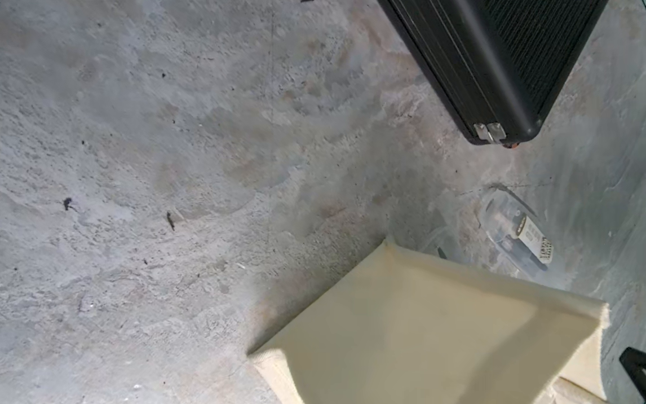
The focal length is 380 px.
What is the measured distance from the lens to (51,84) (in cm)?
19.2

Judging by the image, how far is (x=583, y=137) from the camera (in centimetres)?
41.3

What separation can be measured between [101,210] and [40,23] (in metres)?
0.08

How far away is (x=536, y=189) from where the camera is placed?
373 millimetres

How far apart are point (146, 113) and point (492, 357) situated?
198mm

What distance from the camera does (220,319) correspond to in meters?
0.23

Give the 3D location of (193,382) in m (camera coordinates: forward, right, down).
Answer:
(0.222, -0.074, 0.099)

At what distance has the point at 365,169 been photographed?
27.0 cm

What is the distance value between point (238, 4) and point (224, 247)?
0.12 meters

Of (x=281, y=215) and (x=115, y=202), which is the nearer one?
(x=115, y=202)

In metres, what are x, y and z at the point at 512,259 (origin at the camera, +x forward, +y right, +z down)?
(0.352, 0.189, 0.054)

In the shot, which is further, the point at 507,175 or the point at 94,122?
the point at 507,175

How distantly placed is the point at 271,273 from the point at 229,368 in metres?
0.06

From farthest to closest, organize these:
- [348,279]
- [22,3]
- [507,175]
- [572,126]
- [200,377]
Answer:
[572,126]
[507,175]
[348,279]
[200,377]
[22,3]

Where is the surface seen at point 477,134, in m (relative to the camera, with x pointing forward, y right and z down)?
(0.291, 0.122, -0.049)

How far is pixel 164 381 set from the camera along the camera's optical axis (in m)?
0.22

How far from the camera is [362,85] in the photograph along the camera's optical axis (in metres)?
0.27

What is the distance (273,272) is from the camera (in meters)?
0.24

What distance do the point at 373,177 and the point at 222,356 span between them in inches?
5.81

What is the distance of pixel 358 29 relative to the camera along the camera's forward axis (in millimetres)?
262

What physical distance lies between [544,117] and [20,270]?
315mm

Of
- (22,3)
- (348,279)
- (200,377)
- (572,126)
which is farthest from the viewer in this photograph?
(572,126)

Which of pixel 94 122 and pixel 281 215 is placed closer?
pixel 94 122
